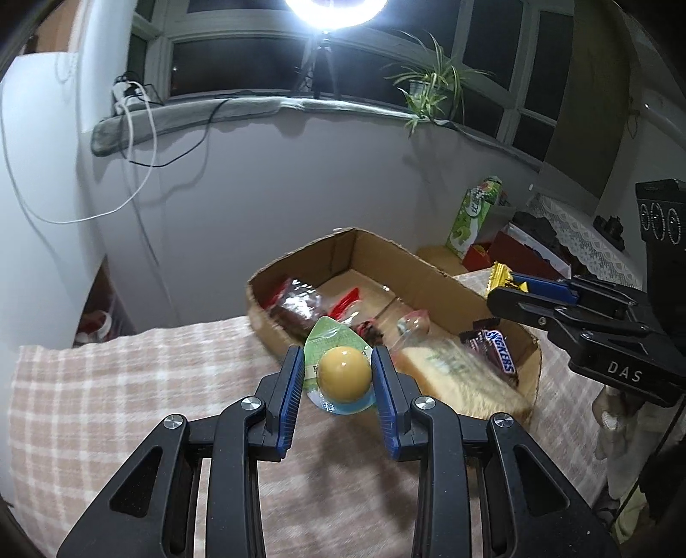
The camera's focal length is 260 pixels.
the surface at (425, 258) z-depth - 0.855 m
depth offset the surface at (254, 102) relative to the surface at (400, 259) - 0.119 m
sensor-to-surface at (407, 185) distance - 0.682 m
the surface at (558, 211) depth estimate - 0.837 m
camera range to the surface at (134, 203) - 0.431 m
depth to the surface at (437, 146) - 0.626 m
estimated 3D distance, the surface at (400, 259) to the surface at (558, 211) - 1.110 m
